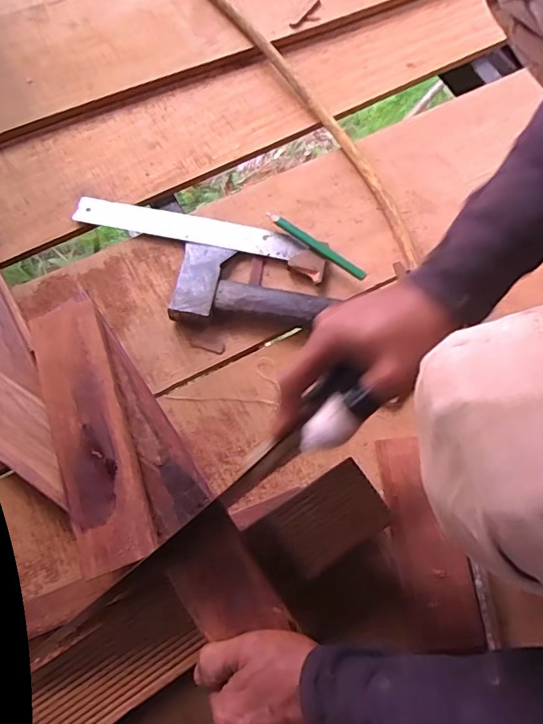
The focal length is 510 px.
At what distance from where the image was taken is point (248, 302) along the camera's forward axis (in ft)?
1.813

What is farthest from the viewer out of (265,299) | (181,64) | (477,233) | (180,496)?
(181,64)

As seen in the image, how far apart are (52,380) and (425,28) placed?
708mm

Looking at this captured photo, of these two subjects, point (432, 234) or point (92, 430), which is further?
point (432, 234)

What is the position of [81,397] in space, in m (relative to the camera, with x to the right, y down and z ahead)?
(-0.172, 0.032, 0.460)

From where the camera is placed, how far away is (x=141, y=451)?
1.484ft

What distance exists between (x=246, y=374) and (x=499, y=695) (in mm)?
362

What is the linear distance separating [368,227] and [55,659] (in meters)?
0.540

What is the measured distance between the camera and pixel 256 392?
542 mm

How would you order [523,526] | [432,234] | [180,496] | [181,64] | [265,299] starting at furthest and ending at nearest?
[181,64]
[432,234]
[265,299]
[180,496]
[523,526]

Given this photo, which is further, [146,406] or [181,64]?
[181,64]

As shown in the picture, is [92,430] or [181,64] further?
[181,64]

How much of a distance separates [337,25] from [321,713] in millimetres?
811

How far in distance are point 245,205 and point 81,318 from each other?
0.256m

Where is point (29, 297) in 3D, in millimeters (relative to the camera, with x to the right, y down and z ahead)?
(-273, -73, 575)

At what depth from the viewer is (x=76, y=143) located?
65.8cm

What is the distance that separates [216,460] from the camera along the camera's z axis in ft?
1.700

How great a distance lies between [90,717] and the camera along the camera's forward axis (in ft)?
1.318

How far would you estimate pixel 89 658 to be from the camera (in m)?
0.417

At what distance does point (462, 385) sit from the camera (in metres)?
0.211

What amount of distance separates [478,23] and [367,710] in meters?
0.866

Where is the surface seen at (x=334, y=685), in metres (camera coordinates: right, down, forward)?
(0.040, 0.204, 0.320)

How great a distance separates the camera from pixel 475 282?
31.4 cm
